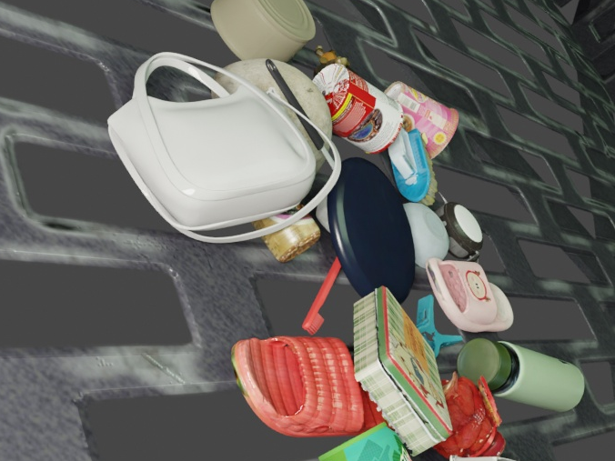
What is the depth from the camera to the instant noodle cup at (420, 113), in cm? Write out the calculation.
Edge pixels: (395, 81), (442, 151)
Physical size across the view ≈ 13.5 cm
Apparent size = sqrt((442 - 395)^2 + (151 - 81)^2) = 84 px
Focal length ≈ 830 px
Distance = focal length * physical size / apparent size = 830 * 13.5 / 84 = 133.4 cm
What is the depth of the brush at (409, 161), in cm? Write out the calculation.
Edge pixels: (404, 126), (424, 204)
Physical size across the view ≈ 12.0 cm
Apparent size = sqrt((424 - 404)^2 + (204 - 126)^2) = 81 px
Distance = focal length * physical size / apparent size = 830 * 12.0 / 81 = 123.0 cm
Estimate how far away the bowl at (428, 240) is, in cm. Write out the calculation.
Edge pixels: (409, 202), (423, 269)
Physical size across the view ≈ 9.9 cm
Apparent size = sqrt((423 - 409)^2 + (269 - 202)^2) = 68 px
Distance = focal length * physical size / apparent size = 830 * 9.9 / 68 = 120.8 cm
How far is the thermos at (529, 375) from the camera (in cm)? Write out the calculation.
Edge pixels: (458, 354), (583, 396)
Physical size across the view ≈ 18.2 cm
Apparent size = sqrt((583 - 458)^2 + (396 - 354)^2) = 132 px
Distance = focal length * physical size / apparent size = 830 * 18.2 / 132 = 114.4 cm
